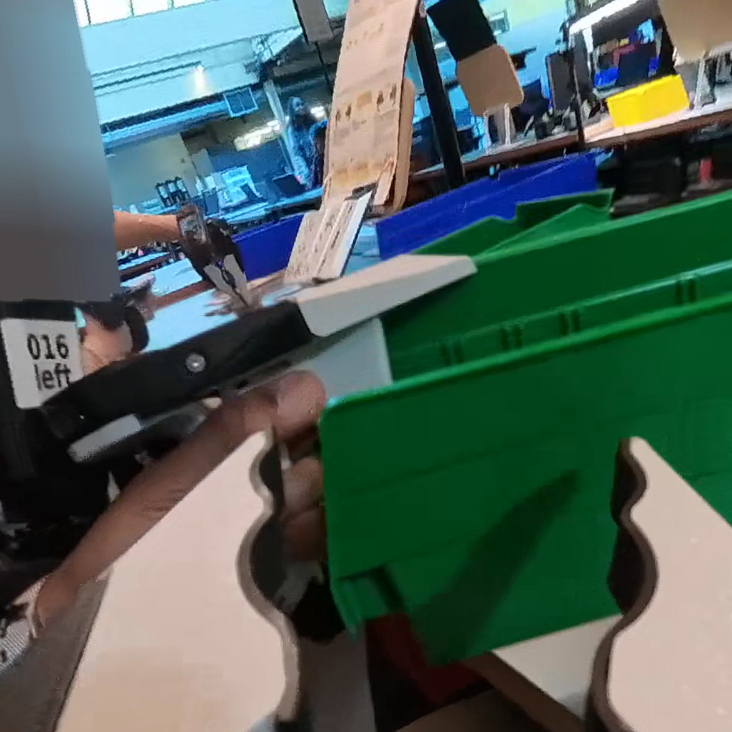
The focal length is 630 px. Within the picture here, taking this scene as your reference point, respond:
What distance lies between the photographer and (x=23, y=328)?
0.246m

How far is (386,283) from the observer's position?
0.222 m

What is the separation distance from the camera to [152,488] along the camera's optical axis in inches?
8.95

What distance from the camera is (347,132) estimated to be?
1438 millimetres

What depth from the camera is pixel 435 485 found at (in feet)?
0.512

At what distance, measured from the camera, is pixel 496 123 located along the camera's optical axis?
3102 mm

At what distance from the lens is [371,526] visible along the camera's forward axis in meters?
0.160

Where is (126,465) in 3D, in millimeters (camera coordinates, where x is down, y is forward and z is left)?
(40, 248, 87)

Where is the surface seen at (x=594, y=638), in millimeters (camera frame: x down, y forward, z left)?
(120, 251, -101)

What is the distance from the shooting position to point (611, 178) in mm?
2495

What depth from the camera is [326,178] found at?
1525mm
